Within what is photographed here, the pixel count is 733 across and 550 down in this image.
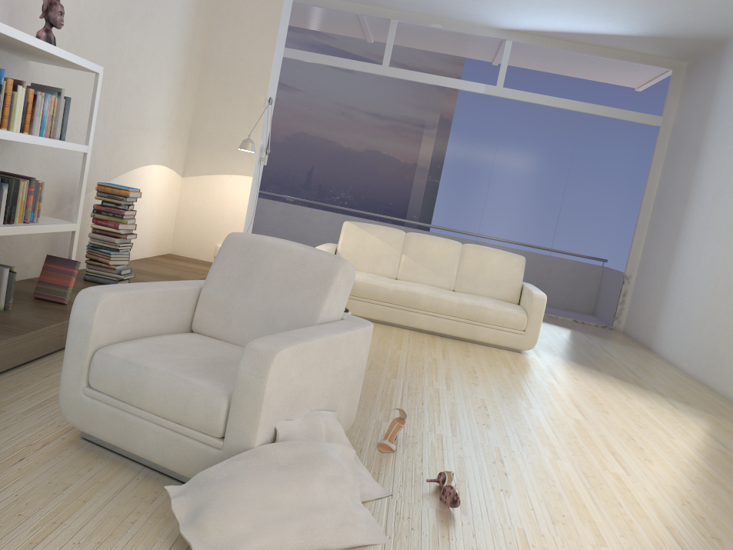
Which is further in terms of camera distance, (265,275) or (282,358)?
(265,275)

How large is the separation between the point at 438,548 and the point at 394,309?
395 cm

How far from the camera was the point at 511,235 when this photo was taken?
362 inches

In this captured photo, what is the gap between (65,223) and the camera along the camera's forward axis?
395 cm

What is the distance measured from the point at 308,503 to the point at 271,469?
161mm

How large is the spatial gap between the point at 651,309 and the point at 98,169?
251 inches

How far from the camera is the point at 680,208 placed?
7962mm

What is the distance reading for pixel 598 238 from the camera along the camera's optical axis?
9.09 m

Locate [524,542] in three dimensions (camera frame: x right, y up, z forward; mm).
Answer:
(574, -974, 2492)

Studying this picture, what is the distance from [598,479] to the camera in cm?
330

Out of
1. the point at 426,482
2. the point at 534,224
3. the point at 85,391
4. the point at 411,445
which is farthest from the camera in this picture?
the point at 534,224

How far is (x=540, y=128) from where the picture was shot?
902 centimetres

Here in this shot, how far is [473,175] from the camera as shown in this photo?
916 cm

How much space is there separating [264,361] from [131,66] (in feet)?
12.7

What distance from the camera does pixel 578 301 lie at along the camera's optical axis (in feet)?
30.2

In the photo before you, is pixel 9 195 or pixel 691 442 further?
pixel 691 442

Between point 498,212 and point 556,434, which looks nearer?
point 556,434

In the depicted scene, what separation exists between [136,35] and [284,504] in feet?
14.2

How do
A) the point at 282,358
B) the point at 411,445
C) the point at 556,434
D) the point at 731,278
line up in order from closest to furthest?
1. the point at 282,358
2. the point at 411,445
3. the point at 556,434
4. the point at 731,278

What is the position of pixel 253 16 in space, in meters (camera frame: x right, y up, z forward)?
(-1.10, 2.52, 6.64)

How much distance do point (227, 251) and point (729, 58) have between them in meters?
6.70

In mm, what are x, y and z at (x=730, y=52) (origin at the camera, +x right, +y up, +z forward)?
(3962, 2421, 7426)

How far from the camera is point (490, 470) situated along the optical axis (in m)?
3.14
